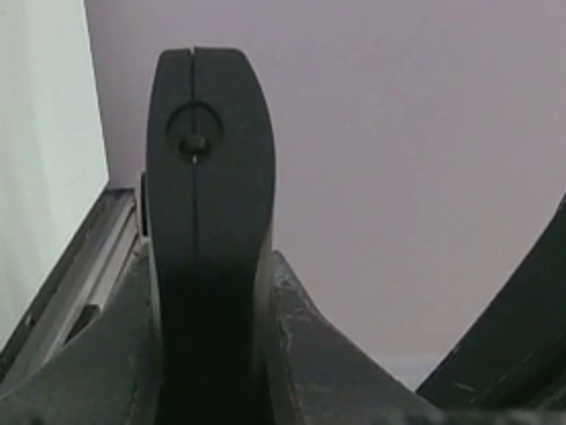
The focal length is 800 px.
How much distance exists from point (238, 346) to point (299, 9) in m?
0.666

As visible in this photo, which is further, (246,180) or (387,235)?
(387,235)

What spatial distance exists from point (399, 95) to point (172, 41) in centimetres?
21.9

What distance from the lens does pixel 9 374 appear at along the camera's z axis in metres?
0.450

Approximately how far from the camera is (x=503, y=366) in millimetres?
177

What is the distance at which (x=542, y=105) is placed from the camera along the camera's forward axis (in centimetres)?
75.8

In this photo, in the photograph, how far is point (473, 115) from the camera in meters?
0.762

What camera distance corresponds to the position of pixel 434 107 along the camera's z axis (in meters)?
0.759

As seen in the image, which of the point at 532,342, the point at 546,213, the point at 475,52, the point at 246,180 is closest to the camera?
the point at 246,180

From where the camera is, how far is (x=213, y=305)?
0.288 ft

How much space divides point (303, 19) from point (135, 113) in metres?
0.184

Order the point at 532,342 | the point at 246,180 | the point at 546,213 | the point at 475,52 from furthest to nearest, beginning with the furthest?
the point at 546,213 → the point at 475,52 → the point at 532,342 → the point at 246,180

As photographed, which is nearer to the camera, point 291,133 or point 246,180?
point 246,180

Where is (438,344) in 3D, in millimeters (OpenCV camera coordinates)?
(158, 134, 848)

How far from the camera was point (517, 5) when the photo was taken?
72.3 centimetres

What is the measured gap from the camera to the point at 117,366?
0.095 m

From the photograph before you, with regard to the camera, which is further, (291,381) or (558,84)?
(558,84)

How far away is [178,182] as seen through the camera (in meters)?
0.086

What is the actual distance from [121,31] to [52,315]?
30.8cm

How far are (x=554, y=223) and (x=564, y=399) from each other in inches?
1.43

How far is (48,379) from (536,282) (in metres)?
0.118

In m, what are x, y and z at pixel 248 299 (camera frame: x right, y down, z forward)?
(-0.004, 0.009, 0.088)

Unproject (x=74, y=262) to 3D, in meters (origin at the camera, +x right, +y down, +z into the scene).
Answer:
(-0.158, 0.037, 0.599)
